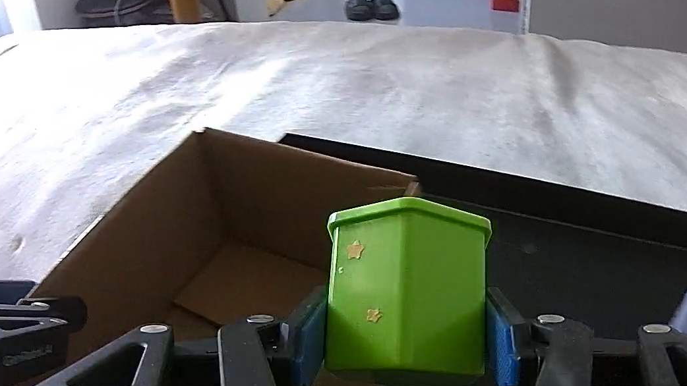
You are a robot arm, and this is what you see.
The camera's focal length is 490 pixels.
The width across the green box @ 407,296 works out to 4 cm.
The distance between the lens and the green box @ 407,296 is 11 cm.
